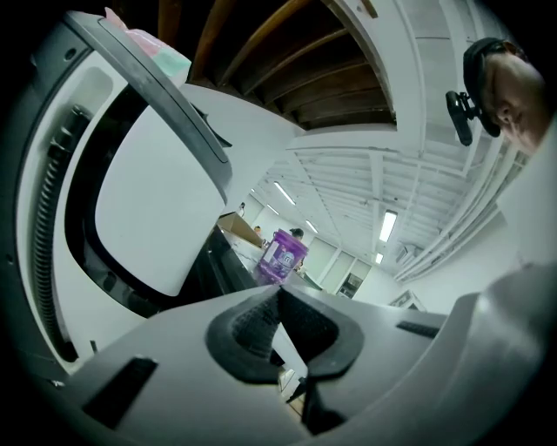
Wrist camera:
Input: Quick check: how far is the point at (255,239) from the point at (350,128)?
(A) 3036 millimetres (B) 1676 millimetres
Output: B
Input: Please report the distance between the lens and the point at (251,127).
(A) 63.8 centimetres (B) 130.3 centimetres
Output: B
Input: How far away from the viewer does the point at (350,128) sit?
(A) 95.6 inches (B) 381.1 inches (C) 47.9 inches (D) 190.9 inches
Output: C
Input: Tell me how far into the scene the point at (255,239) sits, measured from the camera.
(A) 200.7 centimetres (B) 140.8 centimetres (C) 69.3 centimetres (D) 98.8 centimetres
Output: B
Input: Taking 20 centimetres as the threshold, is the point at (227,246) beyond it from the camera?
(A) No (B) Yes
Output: B
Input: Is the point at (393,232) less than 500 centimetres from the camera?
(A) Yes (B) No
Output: A
